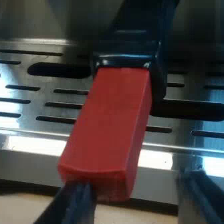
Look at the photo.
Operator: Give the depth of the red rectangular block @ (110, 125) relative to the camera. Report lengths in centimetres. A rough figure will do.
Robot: 13 centimetres
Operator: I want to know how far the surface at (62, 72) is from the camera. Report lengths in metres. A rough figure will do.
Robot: 0.33 metres
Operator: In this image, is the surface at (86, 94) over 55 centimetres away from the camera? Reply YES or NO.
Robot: NO
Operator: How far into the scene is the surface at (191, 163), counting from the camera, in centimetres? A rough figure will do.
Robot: 24 centimetres
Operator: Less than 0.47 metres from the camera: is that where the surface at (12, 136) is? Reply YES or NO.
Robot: YES
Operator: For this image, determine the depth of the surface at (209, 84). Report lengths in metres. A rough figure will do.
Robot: 0.29 metres
